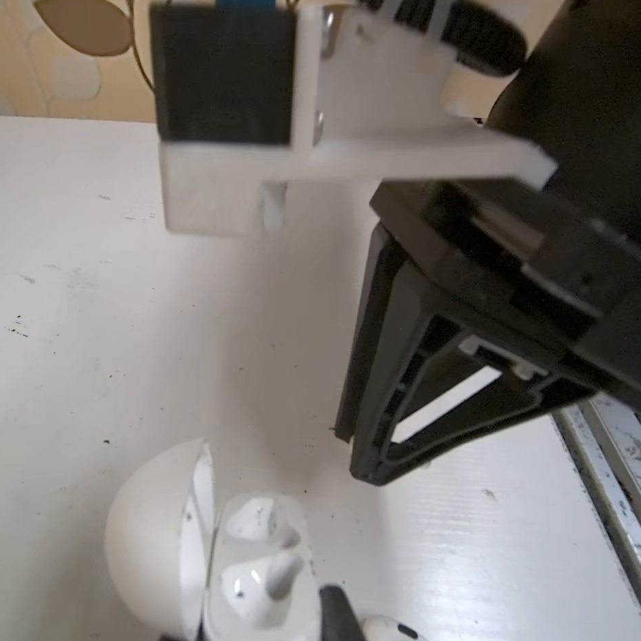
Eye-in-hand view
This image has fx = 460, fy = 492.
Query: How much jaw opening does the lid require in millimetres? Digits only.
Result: 19
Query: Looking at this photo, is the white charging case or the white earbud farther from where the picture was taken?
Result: white earbud
